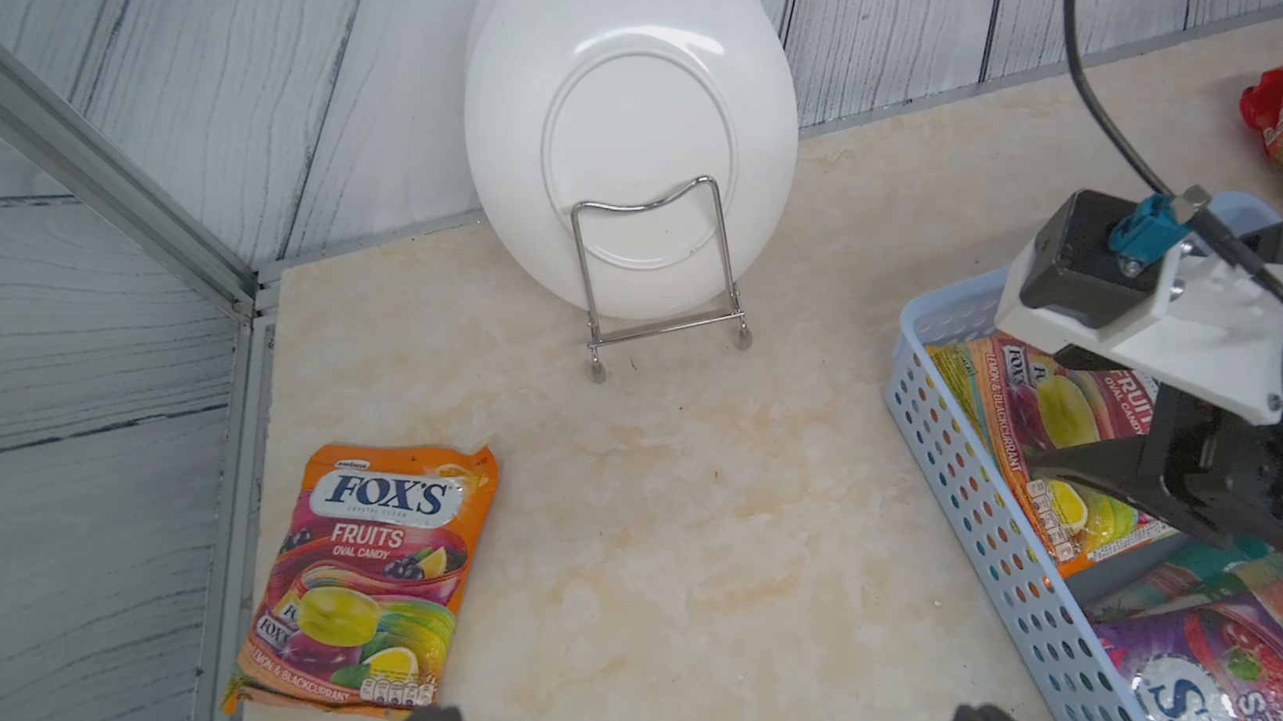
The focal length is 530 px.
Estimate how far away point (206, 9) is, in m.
0.335
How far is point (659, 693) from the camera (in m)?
0.308
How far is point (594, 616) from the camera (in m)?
0.327
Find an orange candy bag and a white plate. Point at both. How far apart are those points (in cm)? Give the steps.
Orange candy bag: pixel (354, 623), depth ≈ 30.8 cm
White plate: pixel (627, 64), depth ≈ 27.5 cm
Offset across the image ≈ 32.9 cm
Depth offset = 30.8 - 27.5 = 3.3 cm
Distance = √(offset across the image² + depth offset²) = √(32.9² + 3.3²) = 33.1 cm
